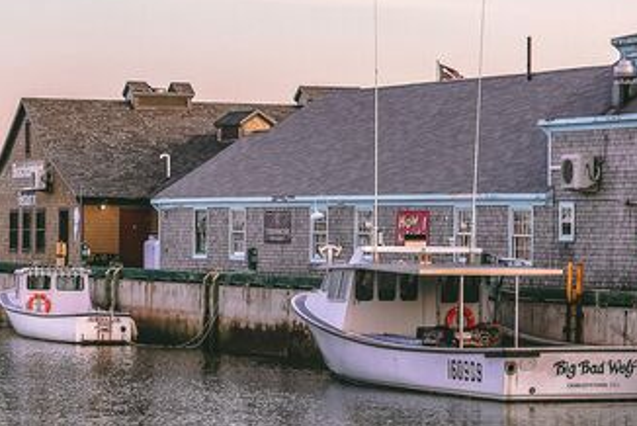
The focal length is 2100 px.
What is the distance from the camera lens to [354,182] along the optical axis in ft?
188

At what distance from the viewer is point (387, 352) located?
1698 inches

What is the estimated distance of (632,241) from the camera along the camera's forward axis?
45.0 m

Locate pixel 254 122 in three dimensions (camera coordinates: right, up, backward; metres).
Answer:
(-2.35, 3.36, -77.69)

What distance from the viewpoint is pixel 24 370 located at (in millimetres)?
52195

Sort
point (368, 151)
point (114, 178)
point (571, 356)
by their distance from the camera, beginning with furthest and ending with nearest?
point (114, 178), point (368, 151), point (571, 356)

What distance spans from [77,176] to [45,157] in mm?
2203

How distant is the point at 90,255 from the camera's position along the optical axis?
71506 millimetres

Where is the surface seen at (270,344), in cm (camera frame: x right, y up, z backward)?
(-125, -346, -5486)

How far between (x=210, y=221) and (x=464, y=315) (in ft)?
71.5

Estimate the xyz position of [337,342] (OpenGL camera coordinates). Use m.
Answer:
(0.40, -2.80, -45.14)

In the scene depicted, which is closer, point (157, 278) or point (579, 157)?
point (579, 157)

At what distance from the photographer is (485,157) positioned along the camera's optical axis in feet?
173

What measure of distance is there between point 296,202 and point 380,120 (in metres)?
4.59

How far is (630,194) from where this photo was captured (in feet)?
148

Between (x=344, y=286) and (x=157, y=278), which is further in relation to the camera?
(x=157, y=278)

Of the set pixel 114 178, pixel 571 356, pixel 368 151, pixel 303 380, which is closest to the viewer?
pixel 571 356

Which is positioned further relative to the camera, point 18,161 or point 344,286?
point 18,161

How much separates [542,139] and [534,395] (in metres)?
12.6

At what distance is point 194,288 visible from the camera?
5992cm

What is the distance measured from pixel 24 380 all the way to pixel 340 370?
26.6ft

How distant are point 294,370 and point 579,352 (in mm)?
11880

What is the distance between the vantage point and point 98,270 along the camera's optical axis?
66.6m
